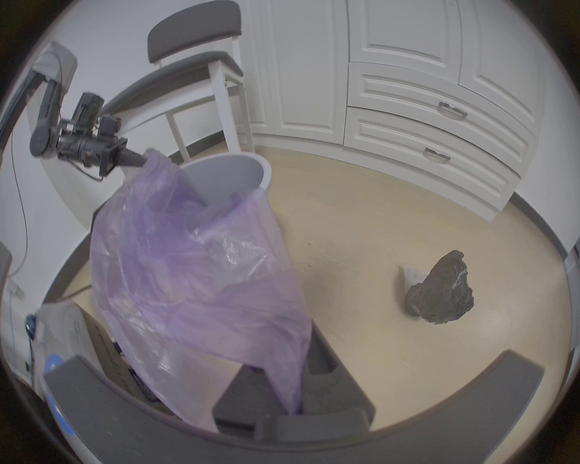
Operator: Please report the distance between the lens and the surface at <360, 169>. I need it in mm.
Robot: Close to 661 millimetres.
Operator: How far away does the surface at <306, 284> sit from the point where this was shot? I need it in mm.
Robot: It's roughly 334 millimetres from the lens.
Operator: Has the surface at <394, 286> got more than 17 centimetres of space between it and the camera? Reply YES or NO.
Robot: YES
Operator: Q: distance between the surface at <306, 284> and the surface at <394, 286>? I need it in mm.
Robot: Looks like 205 millimetres.
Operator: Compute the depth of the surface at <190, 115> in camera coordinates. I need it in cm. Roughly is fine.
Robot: Close to 83 centimetres.
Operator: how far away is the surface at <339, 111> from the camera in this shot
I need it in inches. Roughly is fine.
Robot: The camera is 22 inches from the surface at <339, 111>.
